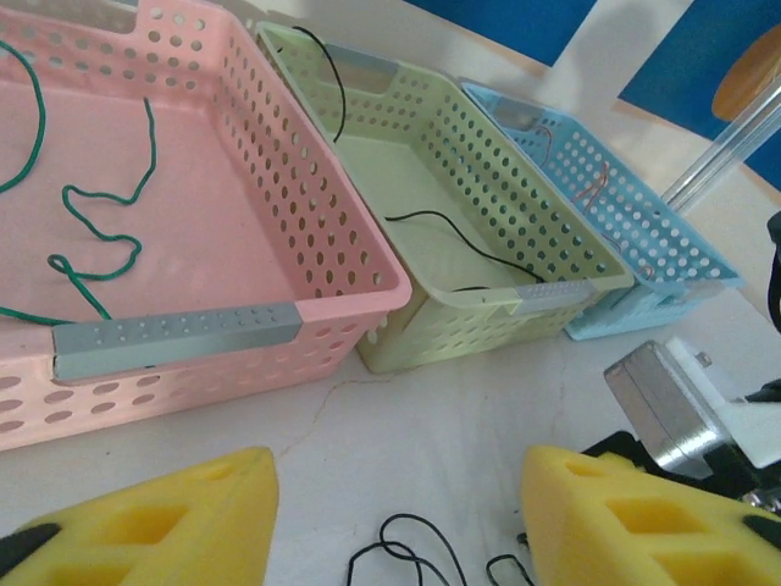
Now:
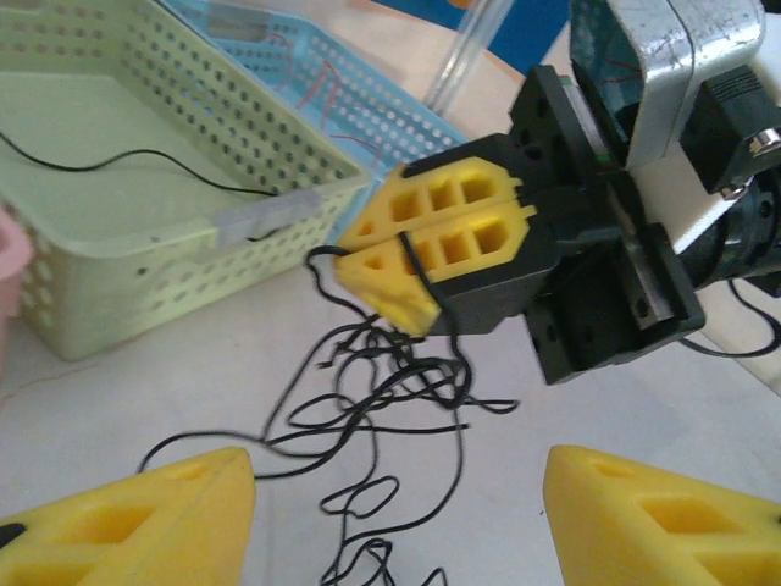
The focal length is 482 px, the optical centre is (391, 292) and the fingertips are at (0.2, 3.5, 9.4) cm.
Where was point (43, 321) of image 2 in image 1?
[369, 338]
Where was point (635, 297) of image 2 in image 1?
out of view
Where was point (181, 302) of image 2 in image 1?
[456, 348]
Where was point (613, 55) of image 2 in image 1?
out of view
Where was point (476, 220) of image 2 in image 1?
out of view
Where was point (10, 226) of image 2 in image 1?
[399, 269]
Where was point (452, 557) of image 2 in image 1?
out of view
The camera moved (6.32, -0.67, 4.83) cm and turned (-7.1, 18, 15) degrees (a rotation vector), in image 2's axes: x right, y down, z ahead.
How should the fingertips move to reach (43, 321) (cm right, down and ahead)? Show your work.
Match in image 1: (369, 338)
Lens distortion: small
With the camera's turn undone = (369, 338) rotated by (7.1, -18, -15) degrees = (218, 304)
Shift in x = 218 - 43 = 175 px
Pixels from centre = 218 - 391 = -173 px
Depth = (focal length · move right - pixels from centre · move ahead) / shift = (482 · 6.32 - (-173) · 4.83) / 175 = (3046.24 - (-835.59)) / 175 = 3881.83 / 175 = 22.2 cm
Right of the camera ≈ -16.3 cm
Down from the camera ≈ 1.4 cm
Offset = (right, down, depth) - fingertips = (-16.3, 1.4, 22.2) - (0.2, 3.5, 9.4) = (-16.5, -2.1, 12.8) cm
Would the fingertips close on that exact spot? no
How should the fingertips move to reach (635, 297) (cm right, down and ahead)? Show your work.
Match in image 1: out of view, so can't triangulate
Depth ≈ 14.8 cm
Right of the camera = (x - centre x) · depth / focal length = (635 - 391) · 14.8 / 482 = 7.5 cm
Down from the camera = (y - centre y) · depth / focal length = (297 - 292) · 14.8 / 482 = 0.2 cm
Offset = (right, down, depth) - fingertips = (7.5, 0.2, 14.8) - (0.2, 3.5, 9.4) = (7.3, -3.3, 5.4) cm
Would the fingertips close on that exact spot? no
